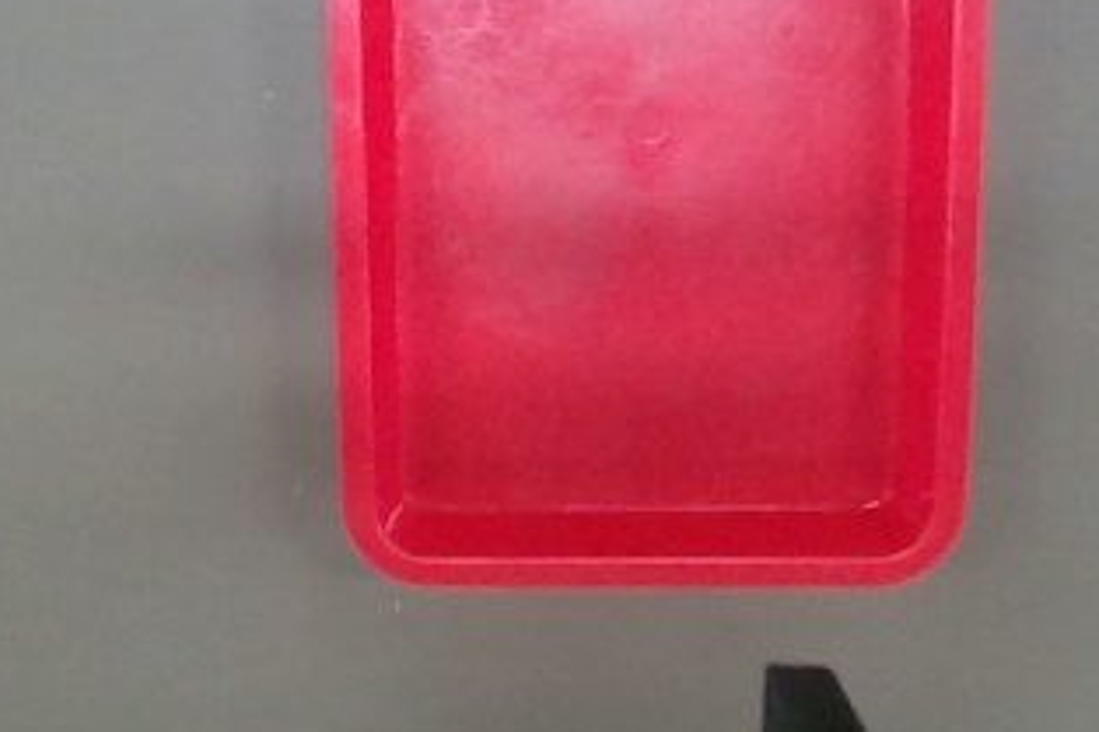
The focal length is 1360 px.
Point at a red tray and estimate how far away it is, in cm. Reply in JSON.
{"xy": [663, 26], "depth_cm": 56.8}
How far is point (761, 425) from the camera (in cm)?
59.1
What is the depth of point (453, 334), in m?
0.59
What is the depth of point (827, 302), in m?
0.58
